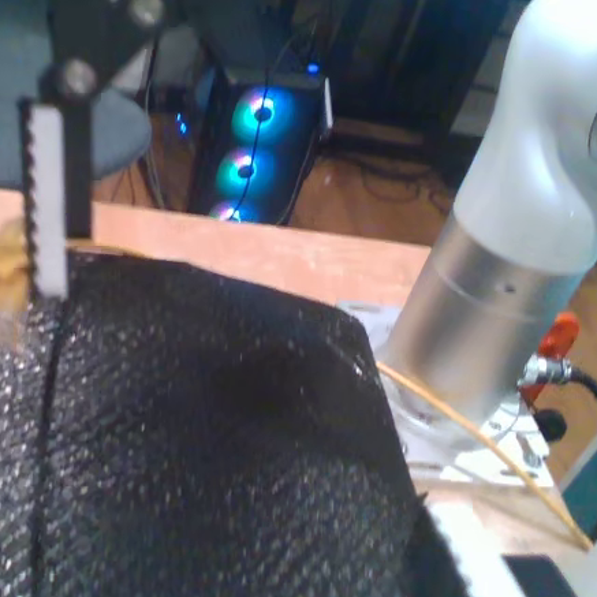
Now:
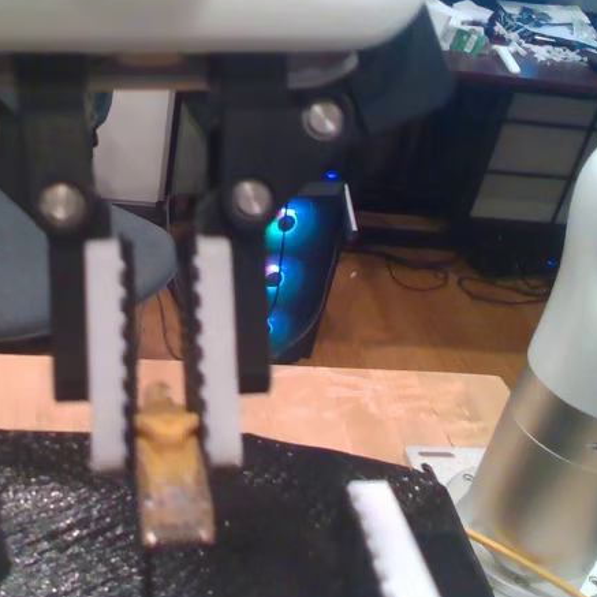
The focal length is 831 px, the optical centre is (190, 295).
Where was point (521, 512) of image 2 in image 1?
[430, 353]
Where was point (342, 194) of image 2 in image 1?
[321, 89]
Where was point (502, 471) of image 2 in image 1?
[418, 315]
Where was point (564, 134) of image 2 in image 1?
hidden
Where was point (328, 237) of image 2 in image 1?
[304, 132]
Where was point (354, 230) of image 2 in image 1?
[329, 127]
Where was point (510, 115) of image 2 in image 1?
[501, 28]
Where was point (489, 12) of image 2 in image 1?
out of view
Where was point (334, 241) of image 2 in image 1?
[309, 137]
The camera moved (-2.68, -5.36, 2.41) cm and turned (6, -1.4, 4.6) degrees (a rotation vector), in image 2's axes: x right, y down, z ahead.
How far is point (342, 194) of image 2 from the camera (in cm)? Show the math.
Same point in image 1: (321, 89)
Lens distortion: small
Without the rotation = (321, 89) rotated by (-6, 1.4, -4.6) degrees = (326, 168)
Shift in y = 168 - 194 = -26 px
Pixels from centre = 168 - 295 = -127 px
Depth = (focal length · move down - pixels from centre · move ahead) / shift = (831 · (-5.36) - (-127) · 2.41) / (-26) = (-4454.16 - (-306.07)) / (-26) = -4148.09 / (-26) = 159.5 cm
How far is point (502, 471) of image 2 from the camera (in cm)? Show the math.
Same point in image 1: (418, 315)
Lens distortion: small
Without the rotation = (418, 315) rotated by (-6, 1.4, -4.6) degrees = (446, 383)
Shift in y = 383 - 471 = -88 px
Pixels from centre = 383 - 295 = 88 px
Depth = (focal length · move down - pixels from centre · move ahead) / shift = (831 · (-5.36) - 88 · 2.41) / (-88) = (-4454.16 - 212.08) / (-88) = -4666.24 / (-88) = 53.0 cm
